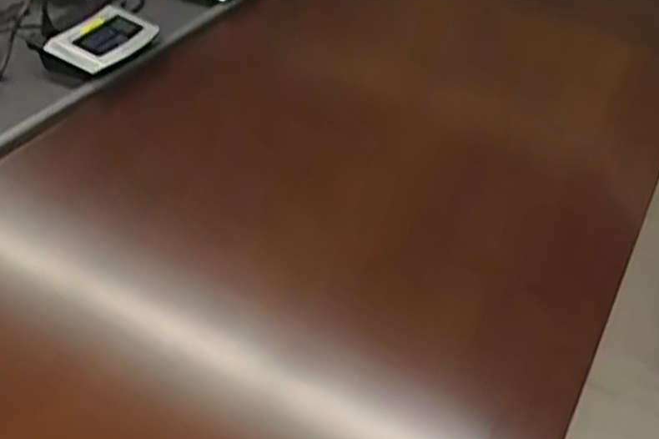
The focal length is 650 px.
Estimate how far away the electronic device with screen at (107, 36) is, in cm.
115.0
